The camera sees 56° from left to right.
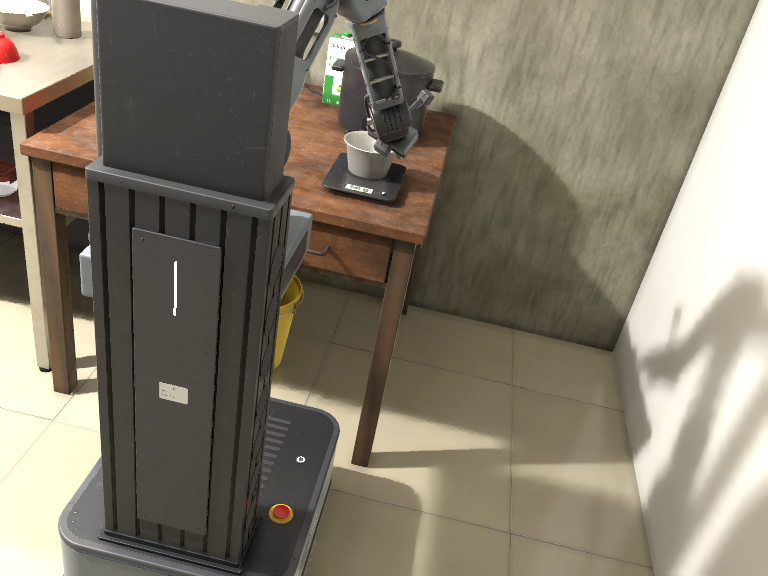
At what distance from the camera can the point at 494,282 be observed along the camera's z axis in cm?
253.2

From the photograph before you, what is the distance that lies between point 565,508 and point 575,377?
601mm

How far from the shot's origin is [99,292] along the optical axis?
105.3cm

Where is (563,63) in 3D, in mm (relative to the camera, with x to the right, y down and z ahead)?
(525, -657, 2130)

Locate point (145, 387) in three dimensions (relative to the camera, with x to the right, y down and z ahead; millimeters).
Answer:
(-370, 154, 1130)

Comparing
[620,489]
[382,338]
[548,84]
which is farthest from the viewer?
[548,84]

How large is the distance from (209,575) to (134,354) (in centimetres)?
46.7

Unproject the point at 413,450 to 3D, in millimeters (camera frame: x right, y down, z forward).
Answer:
(82, 449, 2014)

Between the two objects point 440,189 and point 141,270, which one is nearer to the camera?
point 141,270

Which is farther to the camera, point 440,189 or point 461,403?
point 440,189

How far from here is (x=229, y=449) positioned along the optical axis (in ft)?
3.844

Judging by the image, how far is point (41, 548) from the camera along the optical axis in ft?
5.162

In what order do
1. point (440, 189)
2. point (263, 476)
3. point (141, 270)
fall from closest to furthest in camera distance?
point (141, 270), point (263, 476), point (440, 189)

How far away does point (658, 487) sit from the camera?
1890 millimetres

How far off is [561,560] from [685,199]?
3.701ft

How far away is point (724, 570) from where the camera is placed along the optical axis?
1.451 meters

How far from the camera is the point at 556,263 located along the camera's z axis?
8.061ft

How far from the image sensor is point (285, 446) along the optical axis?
5.249ft

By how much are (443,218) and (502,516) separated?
100.6 centimetres

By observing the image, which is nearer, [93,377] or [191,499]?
[191,499]

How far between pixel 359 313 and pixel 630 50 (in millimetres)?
1192

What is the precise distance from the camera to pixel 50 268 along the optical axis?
1764mm

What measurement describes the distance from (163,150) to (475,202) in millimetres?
1571
